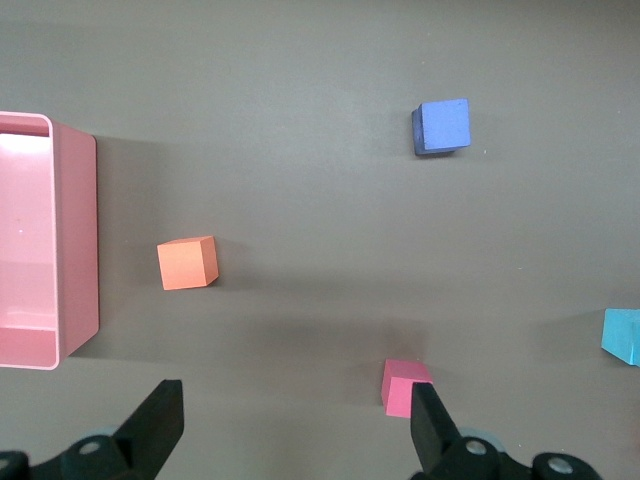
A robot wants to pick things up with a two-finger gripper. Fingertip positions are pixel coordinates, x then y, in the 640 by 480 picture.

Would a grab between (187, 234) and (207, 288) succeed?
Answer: Yes

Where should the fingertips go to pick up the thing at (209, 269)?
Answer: [[188, 291], [192, 231]]

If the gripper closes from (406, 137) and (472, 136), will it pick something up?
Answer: Yes

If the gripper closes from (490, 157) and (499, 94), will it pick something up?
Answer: No

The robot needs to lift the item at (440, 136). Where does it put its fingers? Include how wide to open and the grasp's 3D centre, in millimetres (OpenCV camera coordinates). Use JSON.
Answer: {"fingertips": [[438, 99], [440, 157]], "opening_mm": 77, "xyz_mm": [155, -155, 517]}

